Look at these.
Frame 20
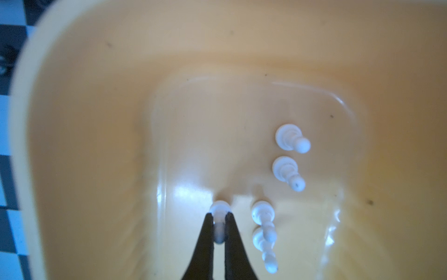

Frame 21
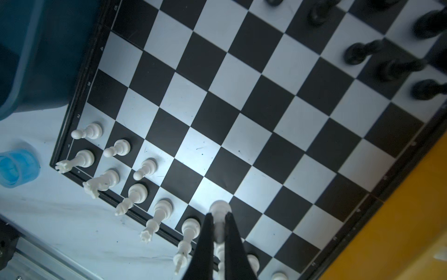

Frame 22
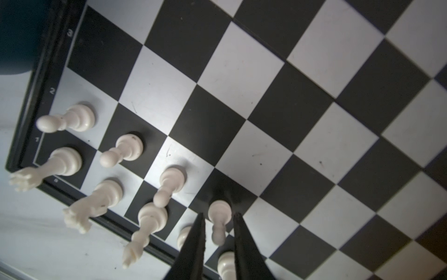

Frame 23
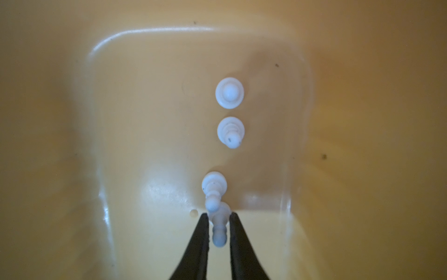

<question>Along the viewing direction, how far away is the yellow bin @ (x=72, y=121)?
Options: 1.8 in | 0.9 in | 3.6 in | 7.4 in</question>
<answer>3.6 in</answer>
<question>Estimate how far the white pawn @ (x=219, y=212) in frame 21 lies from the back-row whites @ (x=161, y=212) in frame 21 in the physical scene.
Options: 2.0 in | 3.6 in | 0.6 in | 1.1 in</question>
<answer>3.6 in</answer>
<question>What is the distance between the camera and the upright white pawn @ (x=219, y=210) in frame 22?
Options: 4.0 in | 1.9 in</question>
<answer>4.0 in</answer>
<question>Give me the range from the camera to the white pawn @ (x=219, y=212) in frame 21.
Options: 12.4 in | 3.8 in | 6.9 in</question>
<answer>3.8 in</answer>
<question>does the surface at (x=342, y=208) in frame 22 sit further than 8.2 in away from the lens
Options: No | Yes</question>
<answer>No</answer>
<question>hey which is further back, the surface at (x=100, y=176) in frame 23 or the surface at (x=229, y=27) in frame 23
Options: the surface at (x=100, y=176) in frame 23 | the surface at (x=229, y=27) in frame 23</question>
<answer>the surface at (x=100, y=176) in frame 23</answer>
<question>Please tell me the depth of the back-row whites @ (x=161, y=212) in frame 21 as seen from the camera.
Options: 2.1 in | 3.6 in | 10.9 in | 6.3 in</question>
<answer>6.3 in</answer>
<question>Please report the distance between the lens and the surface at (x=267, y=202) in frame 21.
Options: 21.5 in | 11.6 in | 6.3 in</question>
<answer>6.3 in</answer>
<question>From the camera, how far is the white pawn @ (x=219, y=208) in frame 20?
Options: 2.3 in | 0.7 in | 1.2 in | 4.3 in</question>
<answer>4.3 in</answer>
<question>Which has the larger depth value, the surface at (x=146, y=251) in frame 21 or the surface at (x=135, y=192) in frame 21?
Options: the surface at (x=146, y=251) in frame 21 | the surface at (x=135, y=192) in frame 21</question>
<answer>the surface at (x=146, y=251) in frame 21</answer>
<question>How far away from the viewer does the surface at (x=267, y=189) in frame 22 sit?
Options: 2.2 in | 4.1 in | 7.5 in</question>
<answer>4.1 in</answer>
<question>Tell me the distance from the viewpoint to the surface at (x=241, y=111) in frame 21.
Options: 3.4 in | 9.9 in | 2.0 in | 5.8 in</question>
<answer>5.8 in</answer>
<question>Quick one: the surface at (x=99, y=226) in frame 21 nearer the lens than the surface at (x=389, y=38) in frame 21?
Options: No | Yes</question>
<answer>No</answer>
